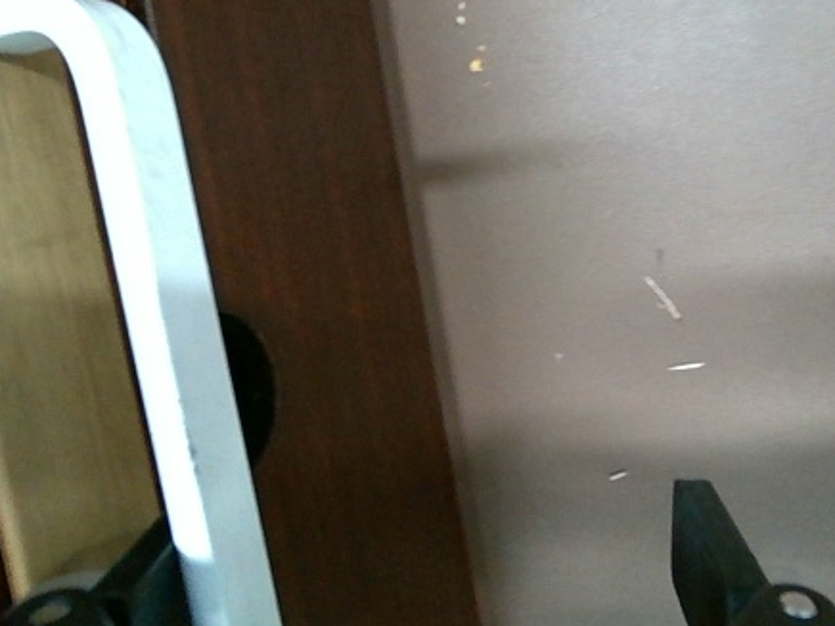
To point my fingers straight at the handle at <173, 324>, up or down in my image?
up
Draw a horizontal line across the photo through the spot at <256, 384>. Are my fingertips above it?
no
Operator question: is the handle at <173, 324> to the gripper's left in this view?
yes
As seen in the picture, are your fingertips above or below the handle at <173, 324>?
below
